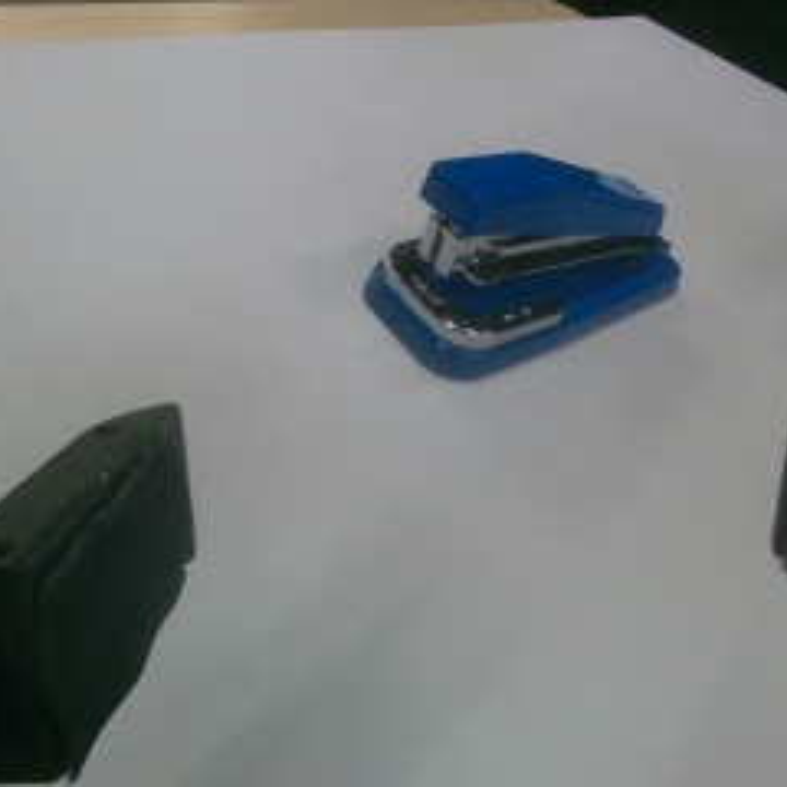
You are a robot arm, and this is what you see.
What's the minimum gripper opening that fits around the stapler at (536,260)? -> approximately 7 cm
Report the depth value at the stapler at (536,260). -> approximately 25 cm
